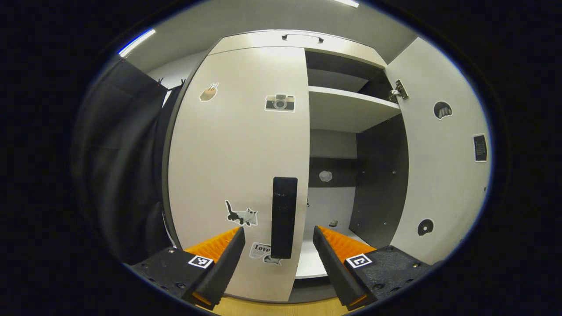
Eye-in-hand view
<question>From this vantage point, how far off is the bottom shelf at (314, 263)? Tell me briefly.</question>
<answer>That's 274 mm.</answer>
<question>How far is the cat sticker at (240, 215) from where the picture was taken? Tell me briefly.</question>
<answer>Its depth is about 193 mm.</answer>
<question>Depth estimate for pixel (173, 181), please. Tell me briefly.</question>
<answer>About 199 mm from the camera.</answer>
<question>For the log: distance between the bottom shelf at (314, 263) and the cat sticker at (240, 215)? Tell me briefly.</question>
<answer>Best guess: 280 mm.</answer>
